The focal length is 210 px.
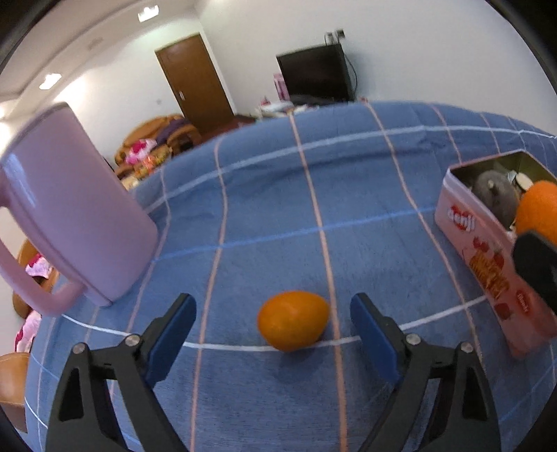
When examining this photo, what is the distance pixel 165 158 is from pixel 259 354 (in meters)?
2.052

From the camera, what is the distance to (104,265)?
0.169 meters

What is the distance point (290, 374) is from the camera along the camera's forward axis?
4.12 inches

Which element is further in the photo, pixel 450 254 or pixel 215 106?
pixel 215 106

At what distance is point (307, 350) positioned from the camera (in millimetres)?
113

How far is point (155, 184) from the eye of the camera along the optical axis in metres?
0.257

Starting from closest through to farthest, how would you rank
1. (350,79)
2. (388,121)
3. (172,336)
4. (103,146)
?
(172,336) < (388,121) < (350,79) < (103,146)

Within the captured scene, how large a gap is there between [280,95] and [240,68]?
1.329 metres

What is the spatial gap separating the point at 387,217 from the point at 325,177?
7.0 centimetres

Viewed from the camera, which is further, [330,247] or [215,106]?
[215,106]

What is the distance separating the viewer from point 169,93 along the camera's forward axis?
9.445 ft

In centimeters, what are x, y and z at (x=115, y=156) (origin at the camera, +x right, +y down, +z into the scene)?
(-268.8, -139.4, 273.2)

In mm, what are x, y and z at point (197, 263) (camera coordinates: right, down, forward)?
(-68, 24, 185)

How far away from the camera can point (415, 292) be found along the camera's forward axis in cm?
11.3

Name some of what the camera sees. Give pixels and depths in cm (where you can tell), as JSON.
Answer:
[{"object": "tin", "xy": [487, 256]}, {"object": "small orange", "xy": [292, 320], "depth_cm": 10.2}, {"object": "pink pitcher", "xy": [69, 205]}, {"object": "held orange", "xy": [538, 208]}]

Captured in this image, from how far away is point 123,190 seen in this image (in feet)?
0.656

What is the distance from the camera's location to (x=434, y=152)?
0.161 meters

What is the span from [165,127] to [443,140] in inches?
140.91
